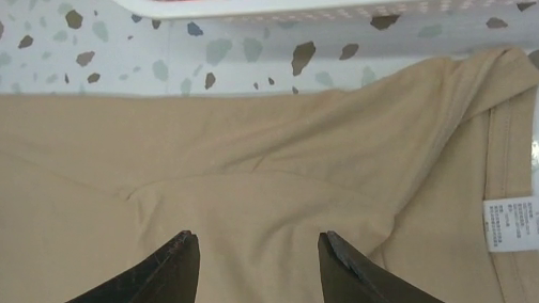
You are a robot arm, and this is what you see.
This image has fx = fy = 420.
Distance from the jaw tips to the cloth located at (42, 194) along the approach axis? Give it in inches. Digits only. 6.4
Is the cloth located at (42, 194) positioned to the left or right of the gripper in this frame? left
